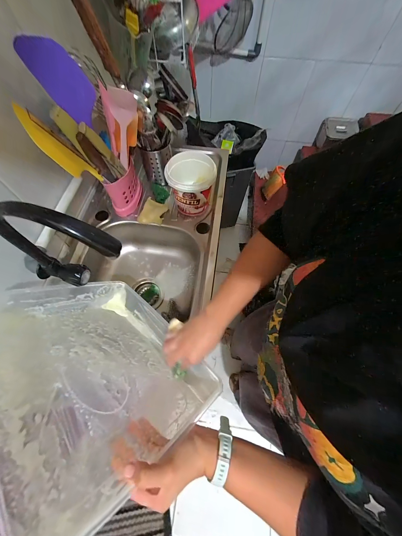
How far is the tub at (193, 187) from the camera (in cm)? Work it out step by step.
Opposite edges: (190, 150), (190, 217)
Physical size ≈ 18.9 cm
Apparent size = 217 - 150 = 67 px
Focal length ≈ 210 px
Distance = focal length · physical size / apparent size = 210 · 18.9 / 67 = 59.2 cm
